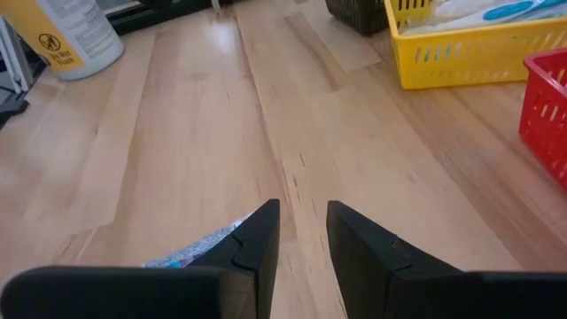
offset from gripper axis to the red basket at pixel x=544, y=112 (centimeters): 14.6 right, 2.4 up
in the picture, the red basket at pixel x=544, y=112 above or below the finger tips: above
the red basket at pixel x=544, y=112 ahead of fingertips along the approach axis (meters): 0.074
